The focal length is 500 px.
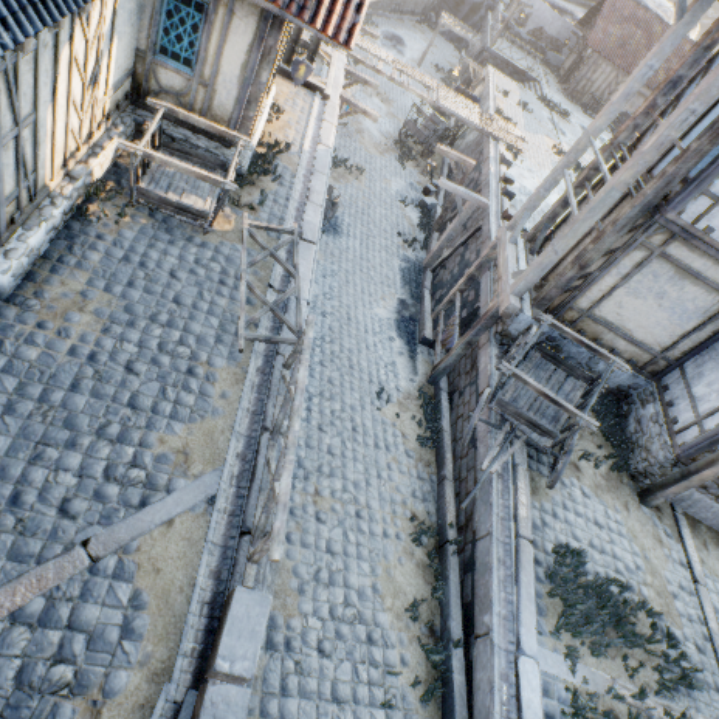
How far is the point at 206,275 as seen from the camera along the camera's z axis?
8412 millimetres

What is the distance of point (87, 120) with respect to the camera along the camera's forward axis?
312 inches

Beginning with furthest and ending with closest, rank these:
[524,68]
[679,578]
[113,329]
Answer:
1. [524,68]
2. [679,578]
3. [113,329]

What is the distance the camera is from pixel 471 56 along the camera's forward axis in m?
32.1

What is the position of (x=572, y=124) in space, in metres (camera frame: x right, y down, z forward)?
(12.42, -13.72, 28.27)

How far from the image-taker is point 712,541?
33.7 feet

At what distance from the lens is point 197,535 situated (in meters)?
5.91

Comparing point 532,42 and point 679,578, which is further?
point 532,42

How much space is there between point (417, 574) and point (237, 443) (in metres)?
4.04

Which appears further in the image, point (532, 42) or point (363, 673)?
point (532, 42)

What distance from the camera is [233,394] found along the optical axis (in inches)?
286

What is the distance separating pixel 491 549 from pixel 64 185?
8659mm

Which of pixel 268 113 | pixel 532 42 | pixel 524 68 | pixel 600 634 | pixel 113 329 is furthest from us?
pixel 532 42

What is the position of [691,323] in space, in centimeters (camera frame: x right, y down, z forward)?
(673, -76, 1000)

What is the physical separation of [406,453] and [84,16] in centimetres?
910

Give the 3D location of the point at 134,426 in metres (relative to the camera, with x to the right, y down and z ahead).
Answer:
(-2.85, 0.84, 6.32)

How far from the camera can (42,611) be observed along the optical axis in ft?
16.0

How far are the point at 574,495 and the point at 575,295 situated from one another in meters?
3.92

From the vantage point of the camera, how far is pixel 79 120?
759 cm

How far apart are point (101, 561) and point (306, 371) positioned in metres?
3.07

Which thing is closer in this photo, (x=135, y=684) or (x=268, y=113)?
(x=135, y=684)

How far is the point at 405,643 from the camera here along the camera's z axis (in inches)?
299

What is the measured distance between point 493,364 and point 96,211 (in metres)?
7.96
